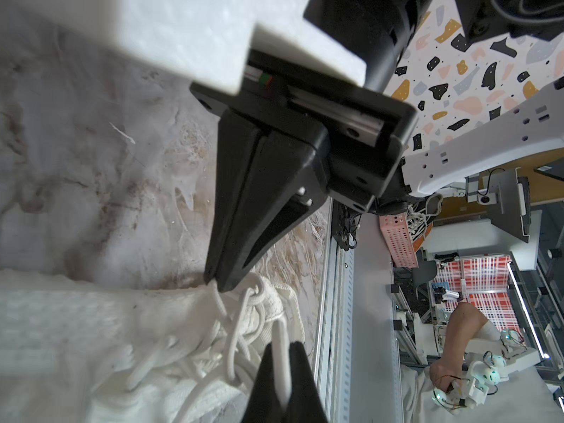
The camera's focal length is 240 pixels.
Hey, which is nearer the camera, the point at (x=546, y=133) or the point at (x=475, y=145)?
A. the point at (x=546, y=133)
B. the point at (x=475, y=145)
A. the point at (x=546, y=133)
Hey, which is nearer the camera, the point at (x=334, y=336) or the point at (x=390, y=102)?
A. the point at (x=334, y=336)
B. the point at (x=390, y=102)
B. the point at (x=390, y=102)
Hey, which is nearer the camera, the point at (x=241, y=268) or the point at (x=494, y=42)?
A. the point at (x=494, y=42)
B. the point at (x=241, y=268)
B. the point at (x=241, y=268)
how far away is the point at (x=453, y=162) from the camera in this shot
A. 142 centimetres
B. 36 centimetres
C. 71 centimetres
B. 36 centimetres
